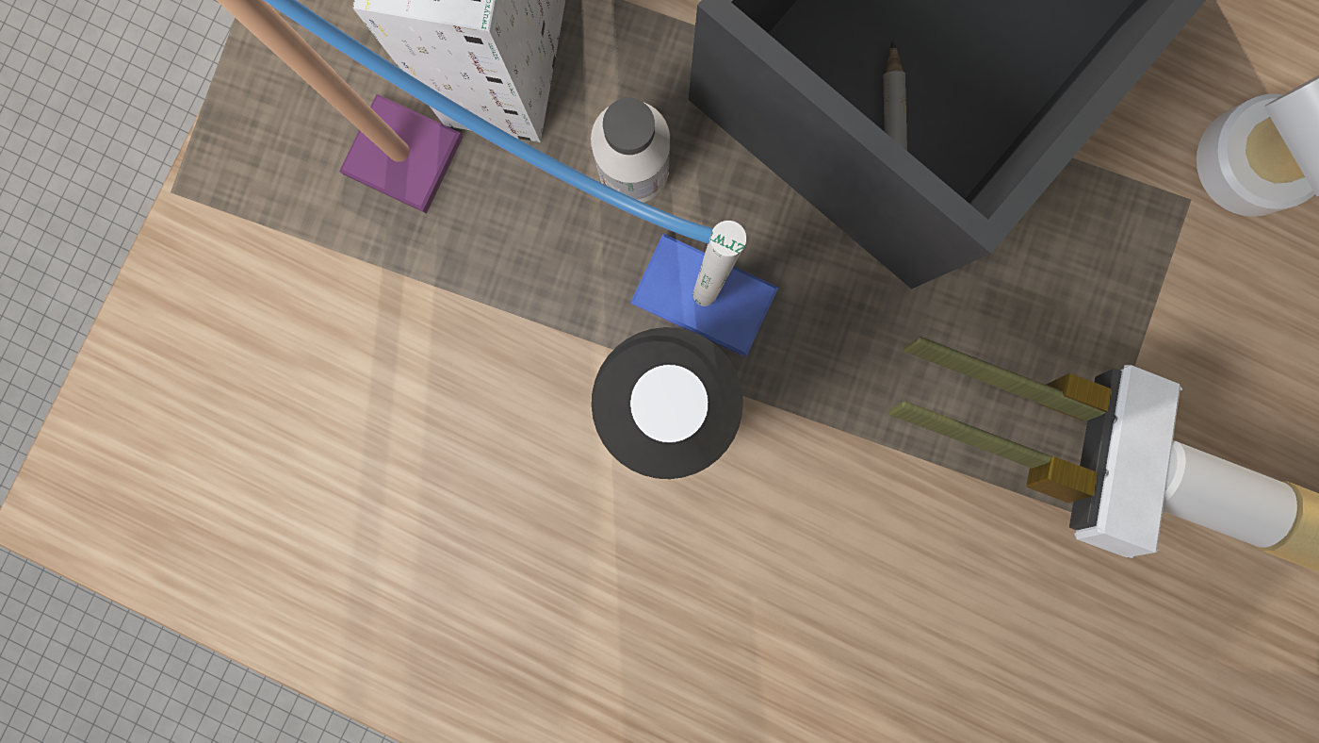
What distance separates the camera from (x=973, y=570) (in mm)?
701

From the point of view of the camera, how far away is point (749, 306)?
2.268 ft

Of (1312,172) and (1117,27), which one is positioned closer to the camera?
(1312,172)

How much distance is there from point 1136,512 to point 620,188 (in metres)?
0.36

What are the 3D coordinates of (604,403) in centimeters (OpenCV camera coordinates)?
(-2.7, 1.5, 50.1)

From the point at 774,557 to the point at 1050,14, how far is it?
416 millimetres

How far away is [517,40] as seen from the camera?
0.57 meters

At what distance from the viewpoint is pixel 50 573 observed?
164.2 centimetres

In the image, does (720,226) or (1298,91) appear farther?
(1298,91)

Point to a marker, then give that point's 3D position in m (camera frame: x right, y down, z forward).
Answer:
[895,99], at (0.158, -0.182, 0.693)

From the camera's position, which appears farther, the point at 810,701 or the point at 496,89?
the point at 810,701

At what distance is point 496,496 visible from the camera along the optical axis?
70.3 centimetres

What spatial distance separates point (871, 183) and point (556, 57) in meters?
0.26

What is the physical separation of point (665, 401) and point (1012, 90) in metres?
0.44

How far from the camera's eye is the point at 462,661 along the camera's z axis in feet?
2.30

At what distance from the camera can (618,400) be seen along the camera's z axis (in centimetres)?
48.4

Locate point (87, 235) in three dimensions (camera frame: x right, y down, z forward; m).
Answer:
(-0.915, -0.218, 1.658)

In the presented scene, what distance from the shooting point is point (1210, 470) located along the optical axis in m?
0.60
